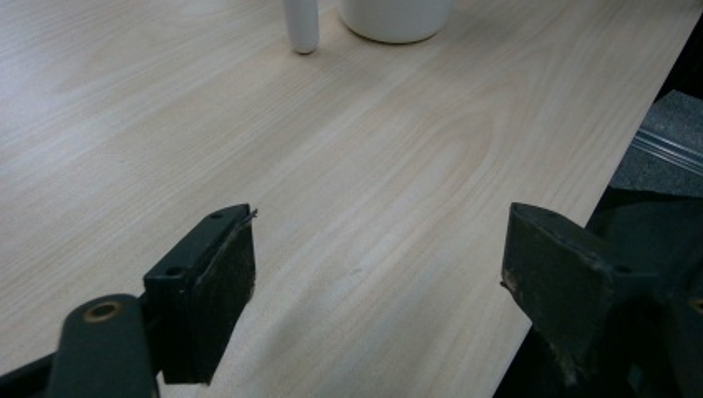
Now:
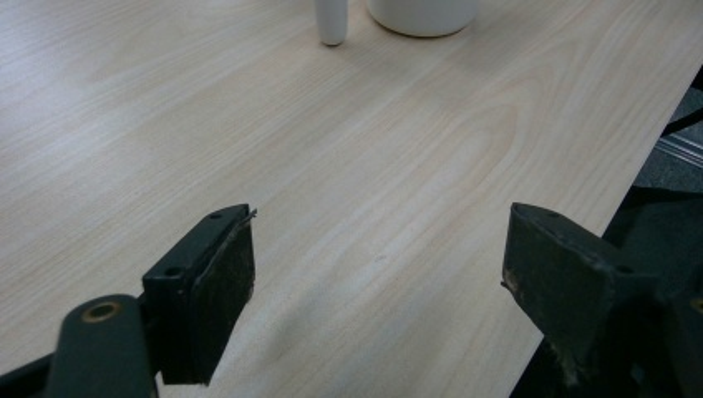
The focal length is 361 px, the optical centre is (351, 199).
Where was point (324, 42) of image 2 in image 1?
[296, 50]
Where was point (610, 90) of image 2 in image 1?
[584, 96]
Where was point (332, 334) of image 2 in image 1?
[306, 351]
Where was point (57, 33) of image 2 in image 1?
[22, 42]
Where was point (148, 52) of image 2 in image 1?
[119, 61]
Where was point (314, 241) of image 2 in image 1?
[288, 255]
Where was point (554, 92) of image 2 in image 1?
[529, 98]
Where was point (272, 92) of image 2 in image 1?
[247, 101]
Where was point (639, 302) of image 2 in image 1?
on the gripper
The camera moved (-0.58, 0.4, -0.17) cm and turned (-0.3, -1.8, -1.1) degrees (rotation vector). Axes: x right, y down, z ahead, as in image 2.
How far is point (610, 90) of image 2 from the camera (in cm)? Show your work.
In image 1: (584, 96)
Lens distortion: small
With the camera's turn undone = (584, 96) rotated by (0.3, 1.8, 1.1) degrees = (603, 96)
Disparity in x = 603 - 610 = -7 px, too small to triangulate
Estimated depth ≈ 19.4 cm
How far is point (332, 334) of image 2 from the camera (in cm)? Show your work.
In image 1: (306, 351)
Lens distortion: small
With the camera's turn undone = (306, 351) rotated by (0.3, 1.8, 1.1) degrees = (315, 347)
Disparity in x = 315 - 332 = -17 px
Pixels from centre = 315 - 351 = -36 px
Depth = (focal length × move right - pixels from centre × move ahead) / disparity = (361 × (-0.58) - (-36) × (-0.17)) / (-17) = (-209.38 - 6.12) / (-17) = -215.5 / (-17) = 12.7 cm
